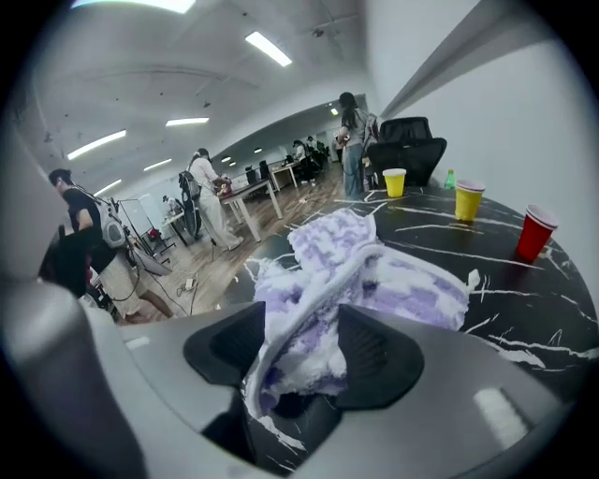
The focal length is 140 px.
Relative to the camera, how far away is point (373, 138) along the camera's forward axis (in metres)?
1.292

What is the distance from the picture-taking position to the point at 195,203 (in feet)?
4.997

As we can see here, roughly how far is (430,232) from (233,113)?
511.0 cm

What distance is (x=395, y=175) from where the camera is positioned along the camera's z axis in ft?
1.225

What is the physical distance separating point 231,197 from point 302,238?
173.5cm

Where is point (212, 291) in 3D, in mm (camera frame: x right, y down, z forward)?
(-989, 632, 1319)

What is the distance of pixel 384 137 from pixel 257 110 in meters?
4.113

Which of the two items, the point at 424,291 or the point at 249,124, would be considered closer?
the point at 424,291

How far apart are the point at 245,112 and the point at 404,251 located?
193.73 inches

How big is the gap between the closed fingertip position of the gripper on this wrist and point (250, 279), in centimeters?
20.4

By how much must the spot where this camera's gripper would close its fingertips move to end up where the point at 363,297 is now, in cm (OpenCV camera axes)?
(8.5, 2.9, 5.8)

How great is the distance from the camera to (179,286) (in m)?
1.518

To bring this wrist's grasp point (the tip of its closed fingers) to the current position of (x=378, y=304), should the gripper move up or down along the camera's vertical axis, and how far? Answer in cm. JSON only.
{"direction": "down", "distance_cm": 3.5}

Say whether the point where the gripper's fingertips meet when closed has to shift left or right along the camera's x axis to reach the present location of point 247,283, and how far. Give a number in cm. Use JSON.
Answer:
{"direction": "left", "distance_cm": 10.7}

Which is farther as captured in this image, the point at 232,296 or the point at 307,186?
the point at 307,186

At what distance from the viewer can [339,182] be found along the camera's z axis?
3.600 meters

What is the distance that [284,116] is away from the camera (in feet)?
10.346

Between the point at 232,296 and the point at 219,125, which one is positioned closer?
the point at 232,296

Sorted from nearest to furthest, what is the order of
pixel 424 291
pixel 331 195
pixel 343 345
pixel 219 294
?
pixel 343 345 → pixel 424 291 → pixel 219 294 → pixel 331 195

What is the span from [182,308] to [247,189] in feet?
5.480

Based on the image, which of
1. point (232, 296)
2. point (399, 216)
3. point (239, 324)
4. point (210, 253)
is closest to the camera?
point (239, 324)

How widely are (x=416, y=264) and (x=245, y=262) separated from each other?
1.170 ft

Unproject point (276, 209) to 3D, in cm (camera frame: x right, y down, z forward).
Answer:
(-47.7, -44.4, 246.0)

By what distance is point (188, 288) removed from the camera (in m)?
1.424

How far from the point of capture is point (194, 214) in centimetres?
158.2

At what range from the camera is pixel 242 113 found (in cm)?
313.4

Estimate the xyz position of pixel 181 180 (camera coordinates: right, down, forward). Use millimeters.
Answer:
(-1550, -683, 1384)
